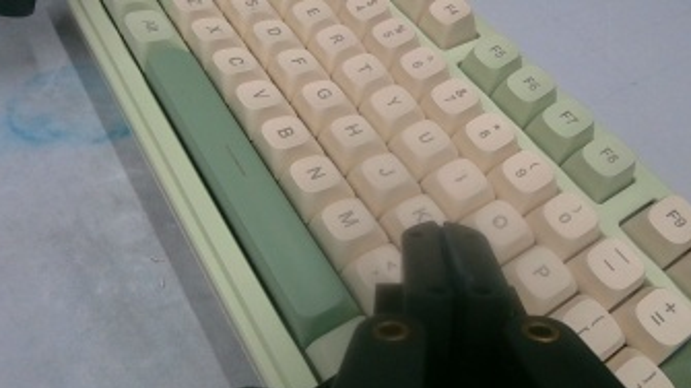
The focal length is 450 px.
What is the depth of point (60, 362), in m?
0.124
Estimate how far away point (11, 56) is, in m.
0.180
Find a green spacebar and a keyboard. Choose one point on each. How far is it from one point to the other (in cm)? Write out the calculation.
Green spacebar: at (314, 302), depth ≈ 11.5 cm
Keyboard: at (341, 120), depth ≈ 14.6 cm
Difference in the image plane ≈ 5.5 cm
Depth difference = 14.6 - 11.5 = 3.1 cm
Straight-line distance = √(difference in the image plane² + depth difference²) = √(5.5² + 3.1²) = 6.3 cm
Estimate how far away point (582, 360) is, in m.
0.066
